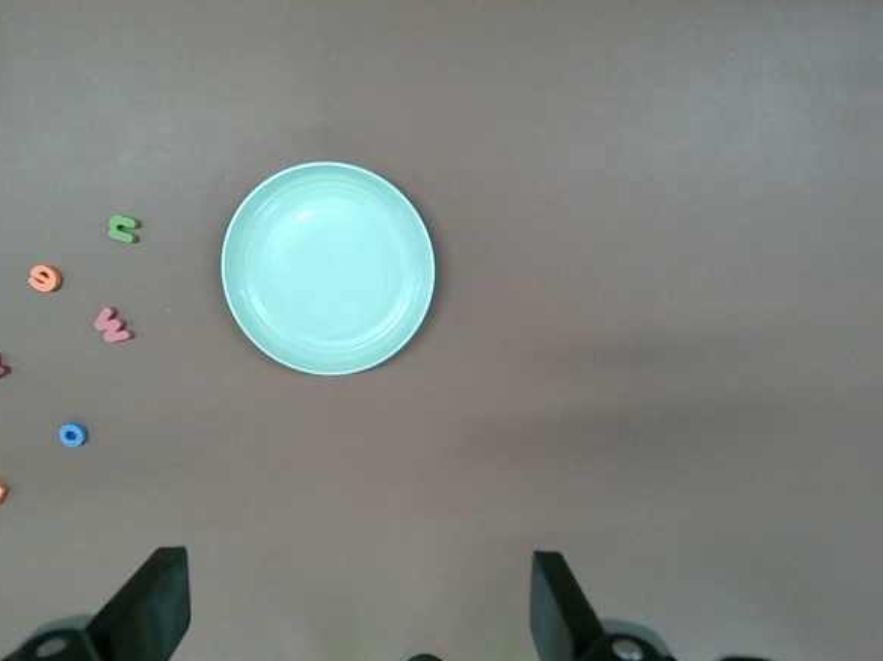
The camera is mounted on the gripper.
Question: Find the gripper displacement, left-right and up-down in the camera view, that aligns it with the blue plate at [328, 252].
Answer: left 5.8 cm and up 10.8 cm

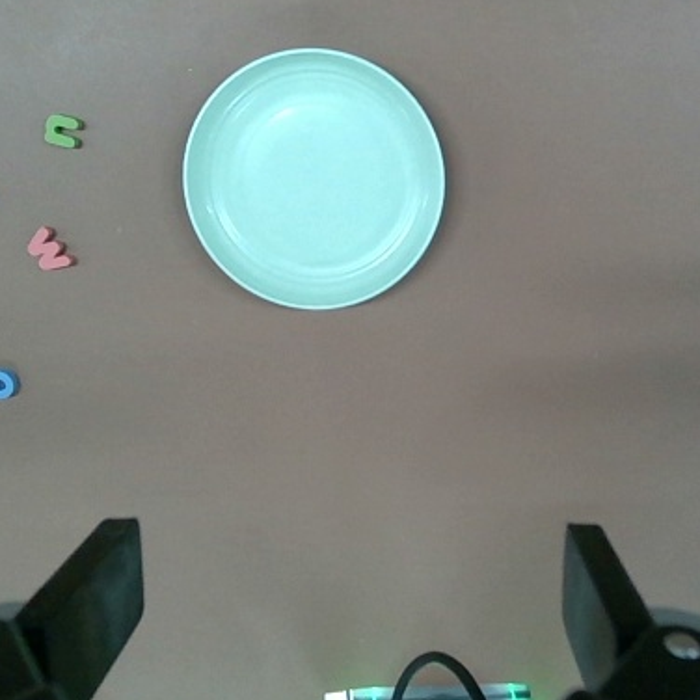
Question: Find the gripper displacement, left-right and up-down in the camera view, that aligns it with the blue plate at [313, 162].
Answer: left 5.8 cm and up 10.3 cm

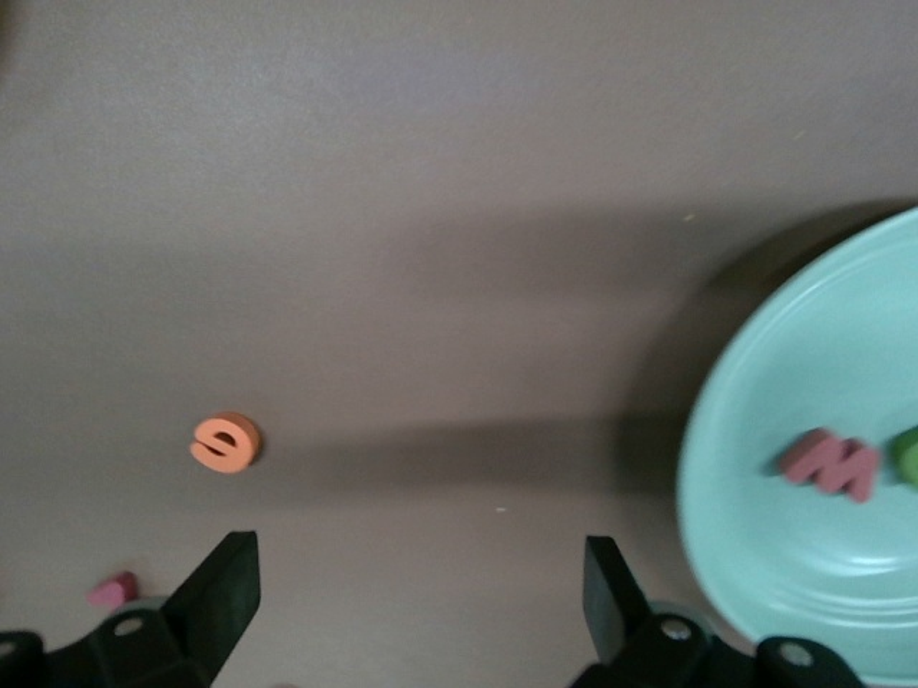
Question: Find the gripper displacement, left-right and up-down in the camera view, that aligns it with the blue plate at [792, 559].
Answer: right 15.0 cm and down 3.8 cm

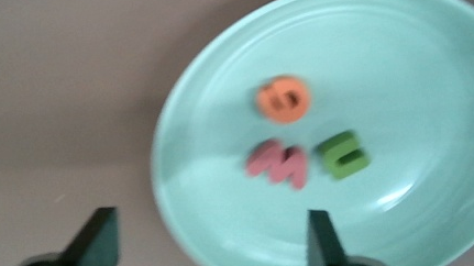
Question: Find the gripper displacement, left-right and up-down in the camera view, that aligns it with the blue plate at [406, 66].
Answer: right 9.6 cm and up 5.6 cm

